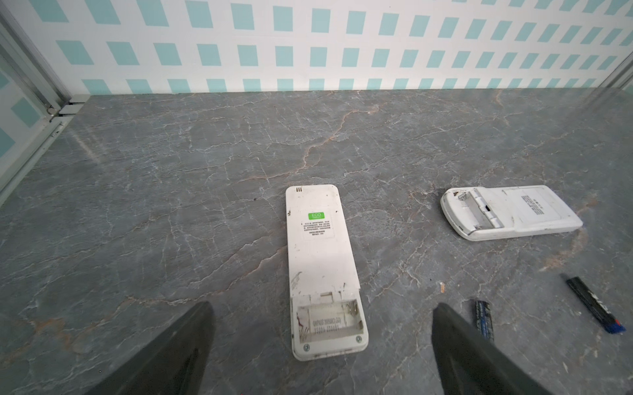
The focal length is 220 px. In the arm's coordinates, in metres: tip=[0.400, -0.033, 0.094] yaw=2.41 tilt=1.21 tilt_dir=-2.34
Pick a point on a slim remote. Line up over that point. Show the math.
Slim remote: at (318, 260)
Going straight down, the gripper lands at: (308, 350)
Error right in the image: about 0.006 m
Error up in the image: about 0.058 m
Image right, in the arm's axes = (cos(yaw), sin(yaw)) = (cos(2.41), sin(2.41)) = (-0.744, 0.668)
Image up, in the arm's axes = (-sin(yaw), cos(yaw)) = (-0.668, -0.744)
Move = error right * image right + error up * image up = 0.006 * (-0.744, 0.668) + 0.058 * (-0.668, -0.744) = (-0.043, -0.039) m
Goal = tip + move = (0.400, -0.033) + (-0.043, -0.039) = (0.357, -0.072) m
Distance to move = sqrt((-0.043)^2 + (-0.039)^2) = 0.058 m
Already lined up (within 0.02 m)? 0.058 >= 0.02, so no
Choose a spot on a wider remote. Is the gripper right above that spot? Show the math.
Wider remote: at (510, 211)
Going straight down, the gripper lands at: (308, 350)
Error right in the image: about 0.212 m
Error up in the image: about 0.116 m
Image right, in the arm's axes = (cos(yaw), sin(yaw)) = (cos(2.41), sin(2.41)) = (-0.744, 0.668)
Image up, in the arm's axes = (-sin(yaw), cos(yaw)) = (-0.668, -0.744)
Move = error right * image right + error up * image up = 0.212 * (-0.744, 0.668) + 0.116 * (-0.668, -0.744) = (-0.235, 0.055) m
Goal = tip + move = (0.400, -0.033) + (-0.235, 0.055) = (0.165, 0.022) m
Distance to move = sqrt((-0.235)^2 + 0.055^2) = 0.241 m
Lined up (within 0.02 m)? 0.241 >= 0.02, so no
